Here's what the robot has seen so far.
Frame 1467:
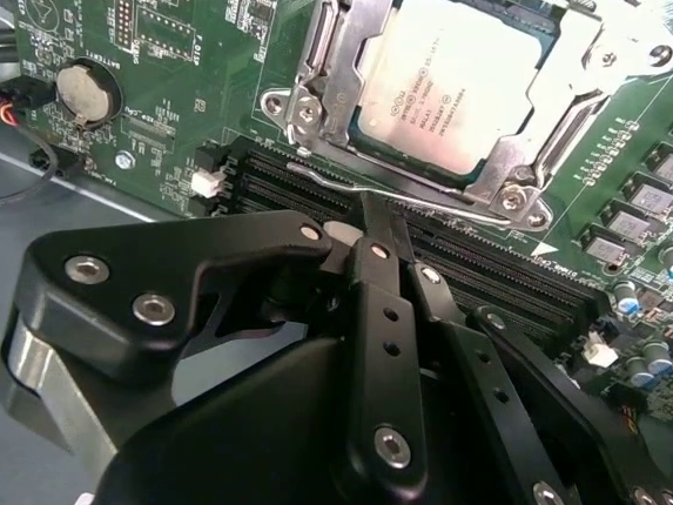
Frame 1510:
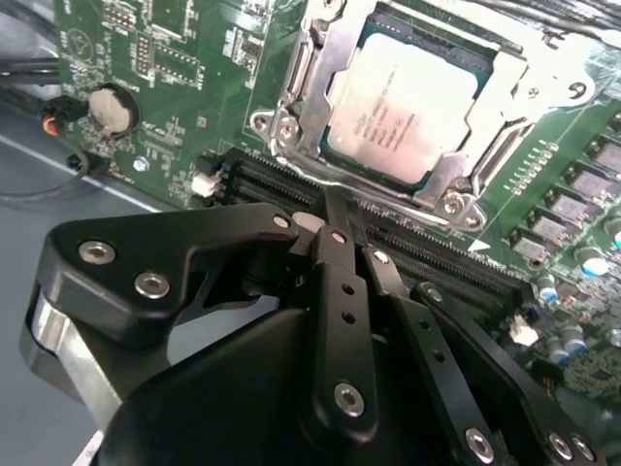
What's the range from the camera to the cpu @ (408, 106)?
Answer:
5.1 inches
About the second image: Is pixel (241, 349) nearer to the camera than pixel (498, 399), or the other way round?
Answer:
Pixel (241, 349)
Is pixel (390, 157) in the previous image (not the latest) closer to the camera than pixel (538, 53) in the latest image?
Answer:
No
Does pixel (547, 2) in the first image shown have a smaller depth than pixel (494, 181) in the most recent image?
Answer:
Yes
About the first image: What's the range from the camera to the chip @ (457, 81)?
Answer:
5.0 inches
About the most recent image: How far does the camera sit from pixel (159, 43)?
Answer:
5.9 inches
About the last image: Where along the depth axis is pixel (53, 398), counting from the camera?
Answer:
4.7 inches
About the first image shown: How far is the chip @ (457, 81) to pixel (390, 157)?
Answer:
1.3 inches
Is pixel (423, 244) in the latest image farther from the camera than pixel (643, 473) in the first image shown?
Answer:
Yes
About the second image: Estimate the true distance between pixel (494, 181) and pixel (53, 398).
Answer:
6.6 inches
